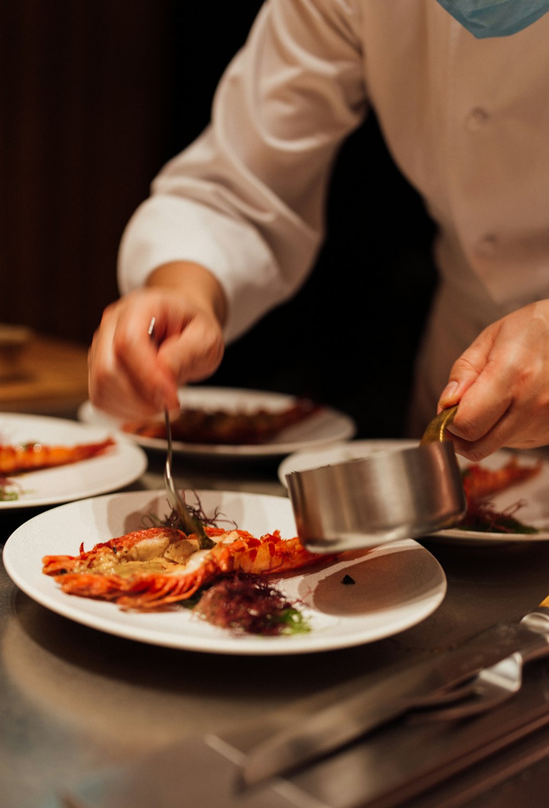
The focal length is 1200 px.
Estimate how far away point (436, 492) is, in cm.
69.9
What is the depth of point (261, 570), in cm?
75.9
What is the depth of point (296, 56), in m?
1.091
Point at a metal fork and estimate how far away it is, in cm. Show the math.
Position in the image: (171, 488)
Endpoints: (152, 318), (200, 548)
Size in pixels = √((200 - 152)² + (548 - 318)²) = 235 px
Physical size ≈ 15.7 cm
Distance = focal length · physical size / size in pixels = 1200 · 15.7 / 235 = 80.2 cm
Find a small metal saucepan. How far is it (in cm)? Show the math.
Position in the image: (380, 495)
Endpoints: (296, 521), (459, 471)
Size in pixels = √((459 - 296)² + (521 - 471)²) = 170 px
Physical size ≈ 9.8 cm
Distance = focal length · physical size / size in pixels = 1200 · 9.8 / 170 = 69.2 cm
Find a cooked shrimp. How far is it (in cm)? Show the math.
Position in the image: (171, 566)
Endpoints: (45, 573), (324, 556)
Size in pixels = √((324 - 45)² + (573 - 556)²) = 280 px
Physical size ≈ 17.3 cm
Distance = focal length · physical size / size in pixels = 1200 · 17.3 / 280 = 74.1 cm
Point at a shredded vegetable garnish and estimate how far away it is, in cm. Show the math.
Position in the image: (250, 607)
Endpoints: (201, 595), (309, 626)
Size in pixels = √((309 - 201)² + (626 - 595)²) = 112 px
Physical size ≈ 6.5 cm
Distance = focal length · physical size / size in pixels = 1200 · 6.5 / 112 = 69.6 cm
